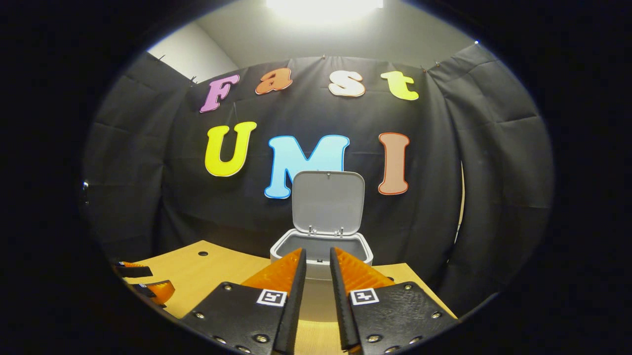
Could you estimate how far the desk near (207, 271) is from the camera? A rough figure will do. The desk near (207, 271) lies at roughly 16 inches from the camera.
From this vantage point, how far off is pixel (316, 69)? A rough figure will do. Pixel (316, 69) sits 26 inches from the camera.
Which is closer: the bin near (321, 246), pixel (259, 215)? Of pixel (259, 215) and the bin near (321, 246), the one nearer the lens is the bin near (321, 246).
Tell me the distance from the camera to pixel (335, 111). A rough figure will do. Looking through the camera, pixel (335, 111) is about 25 inches away.
Which would the camera see as farther away: pixel (283, 192) or pixel (354, 201)? When pixel (283, 192) and pixel (354, 201) are compared by camera distance, the farther is pixel (283, 192).
